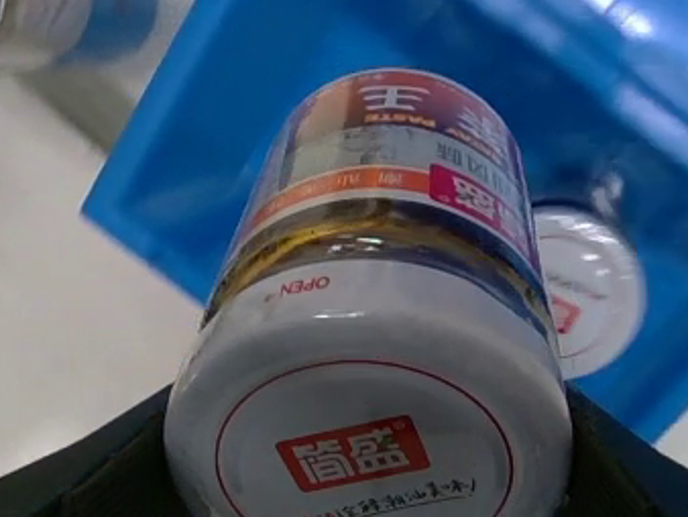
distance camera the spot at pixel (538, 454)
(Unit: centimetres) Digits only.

11.0

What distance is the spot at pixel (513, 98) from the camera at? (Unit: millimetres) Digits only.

351

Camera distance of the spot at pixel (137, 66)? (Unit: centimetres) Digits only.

40.0

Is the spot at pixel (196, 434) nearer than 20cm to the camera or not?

yes

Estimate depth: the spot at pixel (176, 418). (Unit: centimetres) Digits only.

11.4

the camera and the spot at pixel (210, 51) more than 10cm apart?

yes

